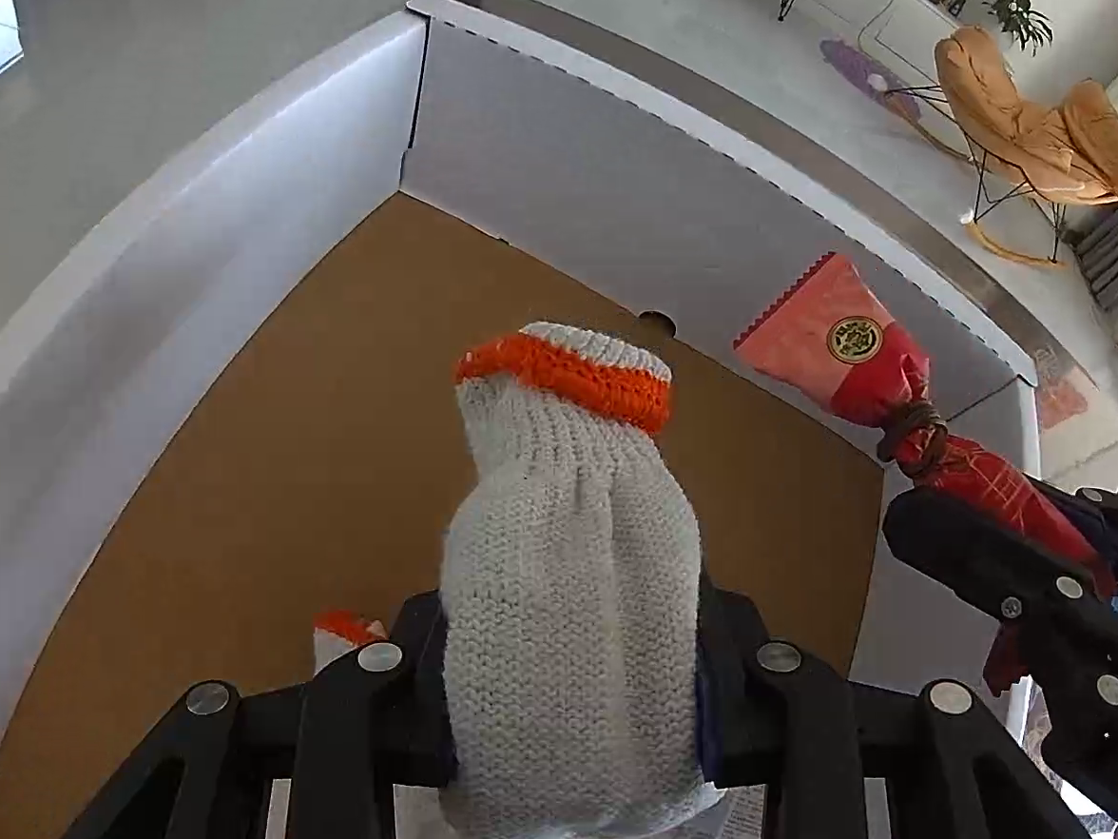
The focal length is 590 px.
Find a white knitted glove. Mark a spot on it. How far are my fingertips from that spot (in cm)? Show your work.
Where the fingertips would meet: pixel (567, 550), depth ~ 13.1 cm
White knitted glove: pixel (568, 590), depth ~ 8.3 cm
Forward = object depth - fingertip depth = 8.3 - 13.1 = -4.8 cm
Right of the fingertips ~ 0.0 cm
Down from the fingertips ~ -0.6 cm
Distance = sqrt(forward**2 + right**2 + down**2) = sqrt((-4.8)**2 + 0.0**2 + (-0.6)**2) = 4.8 cm
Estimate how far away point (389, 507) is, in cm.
22.5
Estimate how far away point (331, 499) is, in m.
0.219
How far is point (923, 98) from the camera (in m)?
1.935
